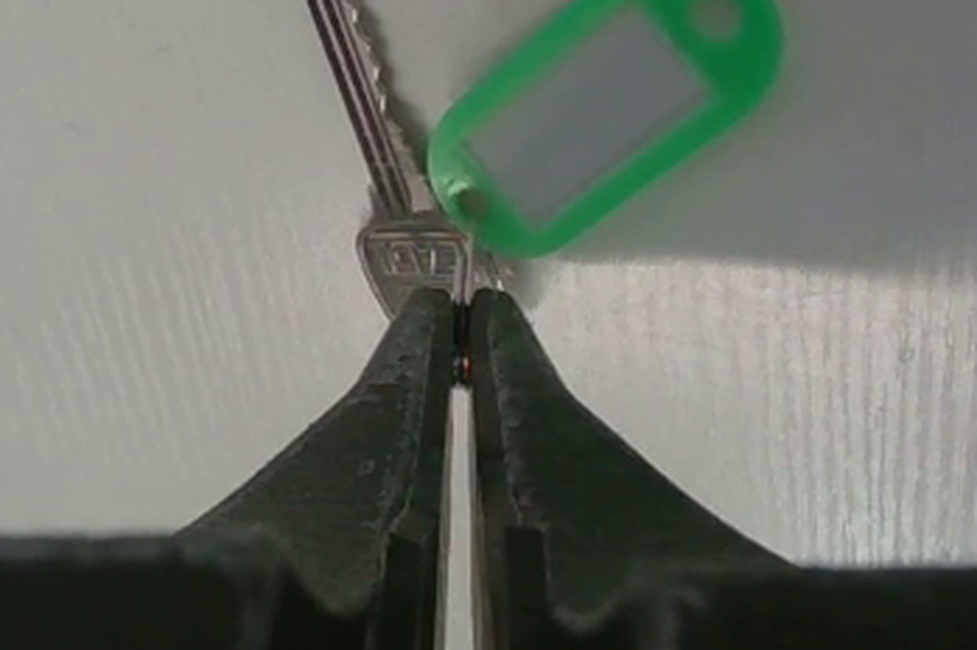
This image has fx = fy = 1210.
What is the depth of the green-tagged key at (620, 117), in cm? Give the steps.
Physical span ≈ 2.2 cm
Edge pixels: (545, 22), (664, 171)
Apparent span = √((664 − 545)² + (171 − 22)²) = 191 px
Depth = focal length × physical span ÷ apparent span = 1210 × 2.2 ÷ 191 = 13.9 cm
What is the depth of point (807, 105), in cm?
13.1
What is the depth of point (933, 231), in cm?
13.1
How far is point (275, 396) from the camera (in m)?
0.19
